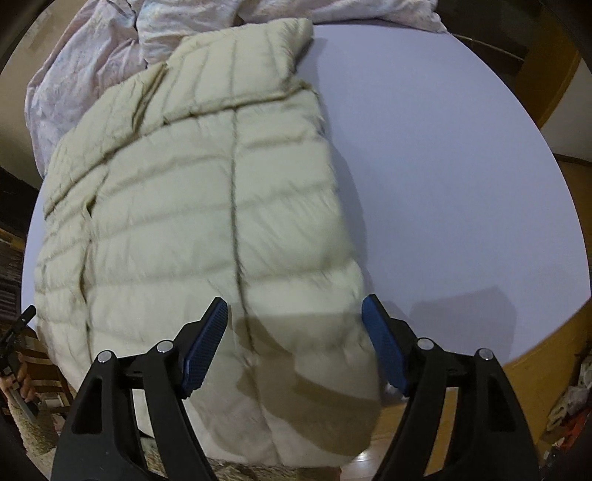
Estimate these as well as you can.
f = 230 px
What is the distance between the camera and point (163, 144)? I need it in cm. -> 17.5
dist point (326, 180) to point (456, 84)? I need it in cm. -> 20.5
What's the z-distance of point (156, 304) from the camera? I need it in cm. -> 12.8
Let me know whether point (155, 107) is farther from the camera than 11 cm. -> yes
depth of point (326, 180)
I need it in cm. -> 12.8
